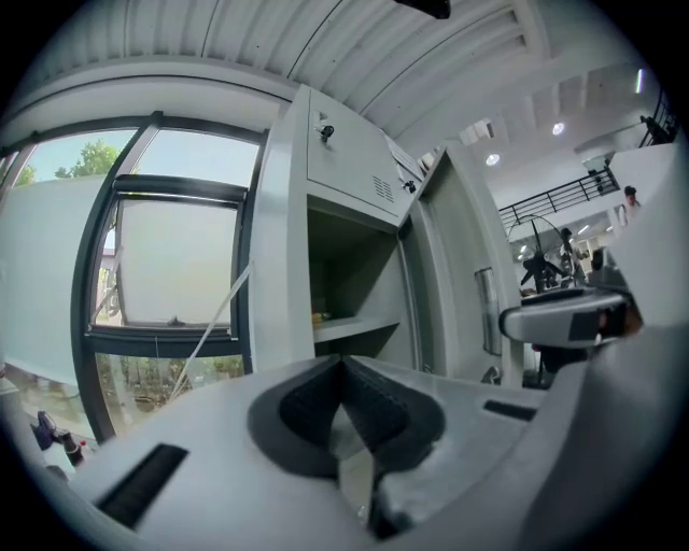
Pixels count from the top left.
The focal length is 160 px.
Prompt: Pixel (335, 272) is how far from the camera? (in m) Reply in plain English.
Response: Approximately 0.622 meters.

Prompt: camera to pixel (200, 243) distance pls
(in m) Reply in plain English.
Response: Pixel (200, 243) sits about 0.708 meters away.

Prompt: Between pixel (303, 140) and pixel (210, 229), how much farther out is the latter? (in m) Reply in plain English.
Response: 0.490 meters farther.

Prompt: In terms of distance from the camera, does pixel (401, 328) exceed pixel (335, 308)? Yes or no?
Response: no

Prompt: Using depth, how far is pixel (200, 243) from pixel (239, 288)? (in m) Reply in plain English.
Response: Roughly 0.363 meters.

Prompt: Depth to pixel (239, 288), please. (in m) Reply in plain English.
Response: Somewhere near 0.713 meters.

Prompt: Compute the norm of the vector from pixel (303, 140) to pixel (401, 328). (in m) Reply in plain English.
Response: It's about 0.463 meters.

